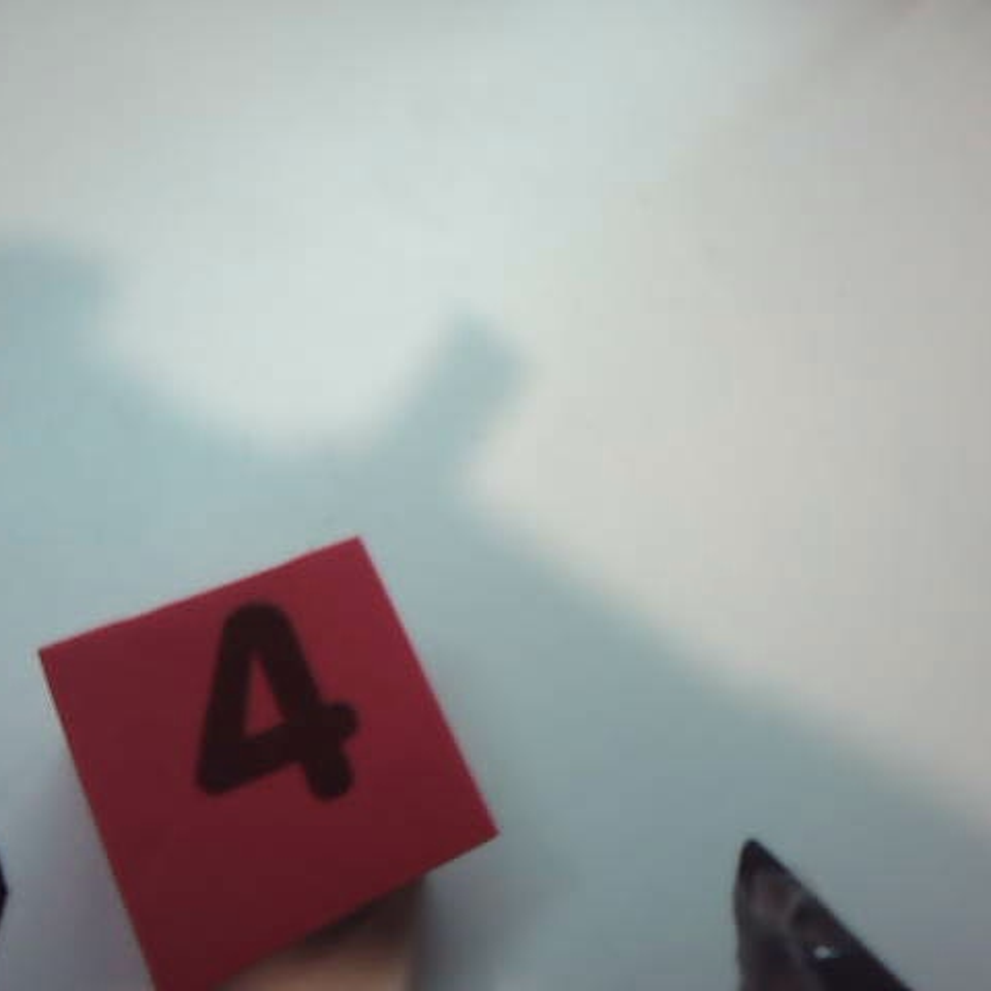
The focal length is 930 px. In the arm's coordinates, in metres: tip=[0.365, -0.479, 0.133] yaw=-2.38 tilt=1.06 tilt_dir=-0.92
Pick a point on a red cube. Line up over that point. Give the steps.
Red cube: pixel (275, 775)
Where the gripper would land: (333, 917)
Offset right in the picture: about -0.010 m
Offset up in the picture: about 0.018 m
Picture right, in the arm's axes = (cos(yaw), sin(yaw)) = (cos(-2.38), sin(-2.38)) = (-0.724, -0.690)
Picture up, in the arm's axes = (-sin(yaw), cos(yaw)) = (0.690, -0.724)
Move = offset right * picture right + offset up * picture up = -0.010 * (-0.724, -0.690) + 0.018 * (0.690, -0.724) = (0.020, -0.006) m
New position = tip + move = (0.365, -0.479) + (0.020, -0.006) = (0.385, -0.485) m
Distance to move = sqrt(0.020^2 + (-0.006)^2) = 0.021 m
Lined up before the move (within 0.02 m)? 0.021 >= 0.02, so no
